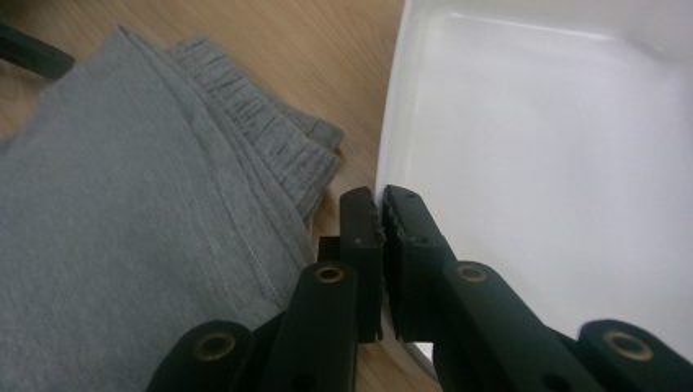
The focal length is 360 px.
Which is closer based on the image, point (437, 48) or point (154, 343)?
point (154, 343)

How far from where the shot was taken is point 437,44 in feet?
0.804

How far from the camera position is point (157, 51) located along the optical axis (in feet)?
0.820

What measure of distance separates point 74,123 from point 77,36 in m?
0.093

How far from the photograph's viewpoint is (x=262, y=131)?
219 millimetres

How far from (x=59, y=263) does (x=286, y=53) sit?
0.191 meters

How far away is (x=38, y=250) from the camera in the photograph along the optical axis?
0.613 ft

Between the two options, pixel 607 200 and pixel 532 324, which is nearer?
pixel 532 324

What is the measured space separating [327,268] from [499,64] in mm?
224

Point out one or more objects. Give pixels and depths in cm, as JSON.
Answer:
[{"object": "thin white wall", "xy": [554, 164], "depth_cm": 21.4}]

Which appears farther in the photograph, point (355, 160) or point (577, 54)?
point (577, 54)

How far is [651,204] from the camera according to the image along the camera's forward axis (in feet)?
0.667

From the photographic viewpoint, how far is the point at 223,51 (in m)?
0.250

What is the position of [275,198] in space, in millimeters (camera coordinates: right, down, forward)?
(-39, 2, 195)

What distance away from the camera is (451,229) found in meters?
0.197

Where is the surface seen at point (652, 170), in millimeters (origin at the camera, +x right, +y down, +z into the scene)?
(184, -15, 211)

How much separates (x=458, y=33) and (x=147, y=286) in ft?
0.822

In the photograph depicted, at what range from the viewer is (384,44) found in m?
0.264
